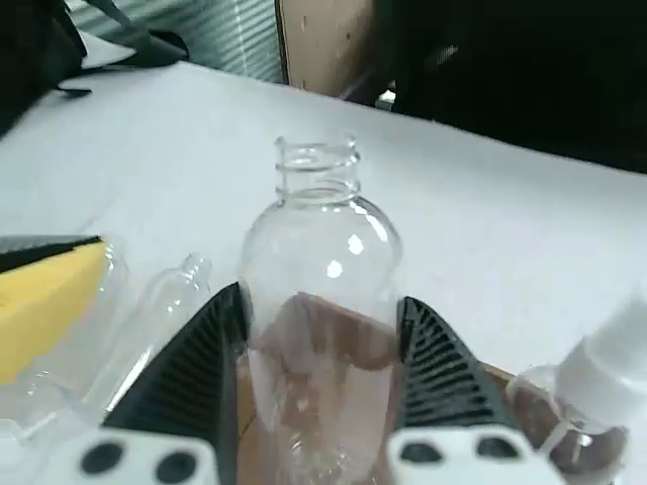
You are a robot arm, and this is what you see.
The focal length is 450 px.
Question: Which object has the greater depth, the surface at (503,303) or the surface at (22,183)?
(1) the surface at (503,303) (2) the surface at (22,183)
Answer: 2

Question: Range to the surface at (608,273)?
(1) 0.630m (2) 0.088m (3) 0.327m (4) 0.170m
Answer: 3

Question: need distance the surface at (22,183) to the surface at (503,303)
(1) 0.426m (2) 0.607m
Answer: 1

Question: Determine the distance from the surface at (608,273) to the surface at (190,377).
(1) 0.157m (2) 0.324m (3) 0.077m
Answer: 2

Question: Which has the larger distance to the camera, the surface at (475,193) or the surface at (190,377)?
(1) the surface at (190,377) (2) the surface at (475,193)
Answer: 2

Question: Find the depth of the surface at (512,171).
(1) 0.419m (2) 0.104m (3) 0.209m (4) 0.052m
Answer: 1

Question: The surface at (161,429): more than 0.04m from the lens or not?
(1) Yes (2) No
Answer: 1

